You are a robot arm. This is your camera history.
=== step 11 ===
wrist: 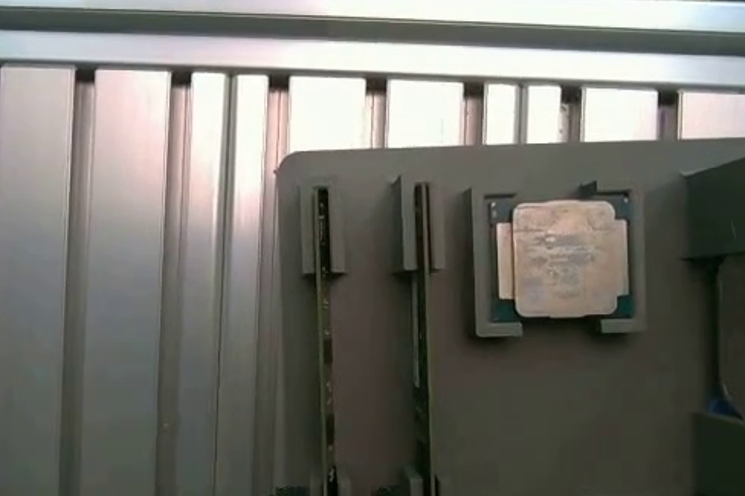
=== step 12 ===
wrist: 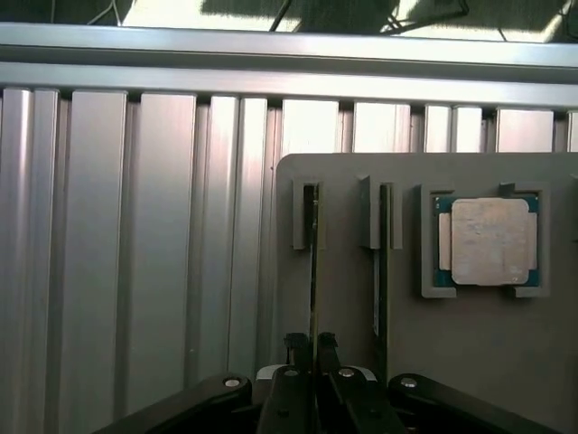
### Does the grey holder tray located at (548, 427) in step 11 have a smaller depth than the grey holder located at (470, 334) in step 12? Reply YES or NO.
NO

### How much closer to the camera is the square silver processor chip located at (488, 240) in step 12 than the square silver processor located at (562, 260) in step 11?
49mm

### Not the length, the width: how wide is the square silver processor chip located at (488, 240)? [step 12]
39mm

